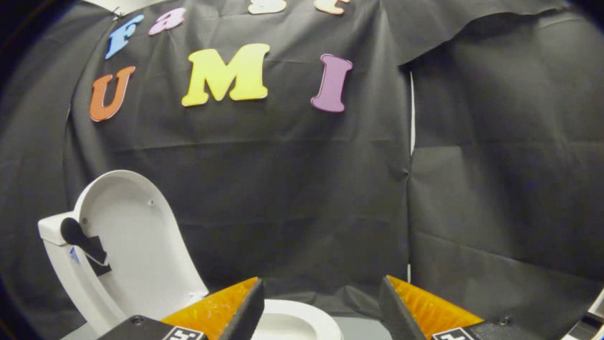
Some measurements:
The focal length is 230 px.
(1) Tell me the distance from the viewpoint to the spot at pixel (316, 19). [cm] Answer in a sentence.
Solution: From the lens, the spot at pixel (316, 19) is about 74.2 centimetres away.
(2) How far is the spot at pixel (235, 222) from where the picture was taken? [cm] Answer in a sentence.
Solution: Seen from the camera, the spot at pixel (235, 222) lies at a depth of 86.1 centimetres.
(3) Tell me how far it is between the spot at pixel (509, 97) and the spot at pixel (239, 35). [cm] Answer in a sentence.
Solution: In the real scene, the spot at pixel (509, 97) and the spot at pixel (239, 35) are separated by 91.7 centimetres, point to point.
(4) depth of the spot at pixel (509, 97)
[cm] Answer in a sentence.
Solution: From the viewpoint of this photo, the spot at pixel (509, 97) is 34.9 centimetres away.
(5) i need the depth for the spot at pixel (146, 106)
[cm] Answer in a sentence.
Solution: Seen from the camera, the spot at pixel (146, 106) lies at a depth of 72.2 centimetres.
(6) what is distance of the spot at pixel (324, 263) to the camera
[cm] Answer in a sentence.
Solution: The spot at pixel (324, 263) is at a depth of 87.8 centimetres.
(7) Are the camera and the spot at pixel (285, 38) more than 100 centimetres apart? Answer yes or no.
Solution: No.
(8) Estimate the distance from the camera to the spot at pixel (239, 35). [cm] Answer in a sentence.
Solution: The spot at pixel (239, 35) appears at a camera distance of 72.5 centimetres.
